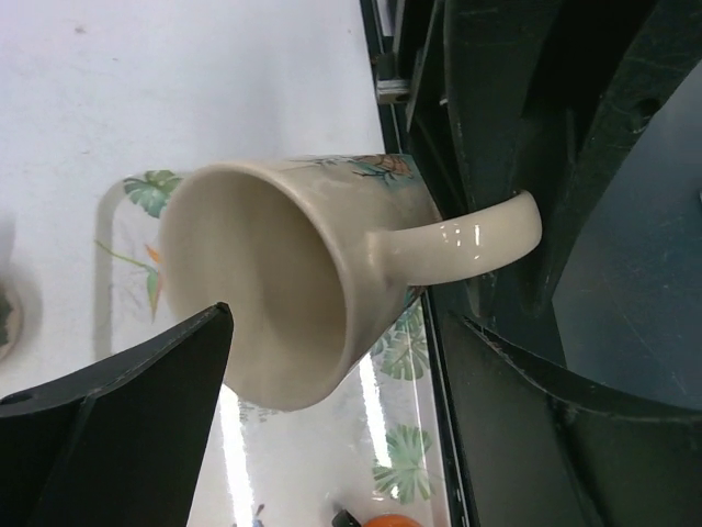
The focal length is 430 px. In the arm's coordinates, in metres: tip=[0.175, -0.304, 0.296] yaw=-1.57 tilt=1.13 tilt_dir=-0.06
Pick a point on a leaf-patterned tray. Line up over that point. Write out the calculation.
Leaf-patterned tray: pixel (359, 452)
Where the gripper would land: (334, 318)
Offset right in the image ≈ 0.048 m
Offset up in the image ≈ -0.092 m
Image right, in the arm's axes = (cos(yaw), sin(yaw)) = (cos(-1.57), sin(-1.57)) = (0.001, -1.000)
Image up, in the arm's axes = (-sin(yaw), cos(yaw)) = (1.000, 0.001)
Move = offset right × image right + offset up × image up = 0.048 × (0.001, -1.000) + (-0.092) × (1.000, 0.001) = (-0.092, -0.048) m
Target = tip + move = (0.175, -0.304) + (-0.092, -0.048) = (0.083, -0.352) m
Distance to move = √((-0.092)² + (-0.048)²) = 0.104 m
Lined up to begin with (within 0.02 m)? 0.104 ≥ 0.02, so no
